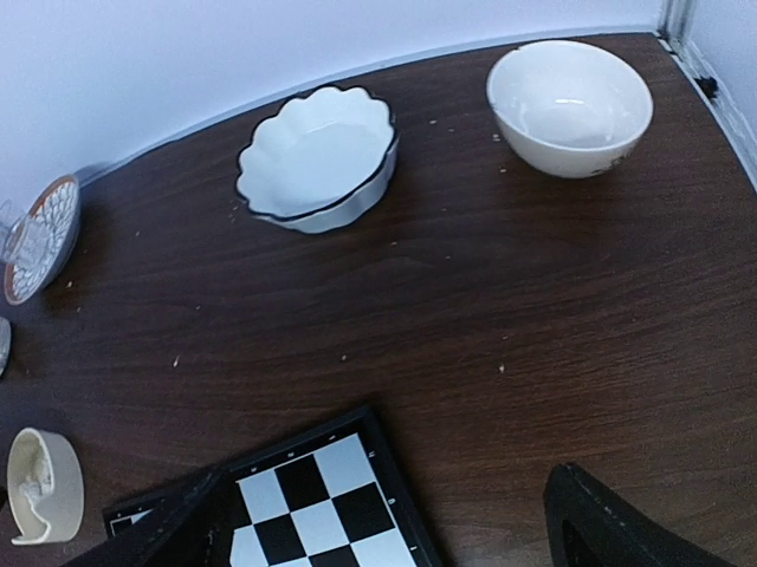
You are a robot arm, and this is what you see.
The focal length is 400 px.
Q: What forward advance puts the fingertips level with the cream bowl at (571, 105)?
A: 25.2 cm
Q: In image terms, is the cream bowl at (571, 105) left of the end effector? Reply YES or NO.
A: NO
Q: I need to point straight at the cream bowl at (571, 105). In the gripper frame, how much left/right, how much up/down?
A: 14.9 cm right; 10.5 cm up
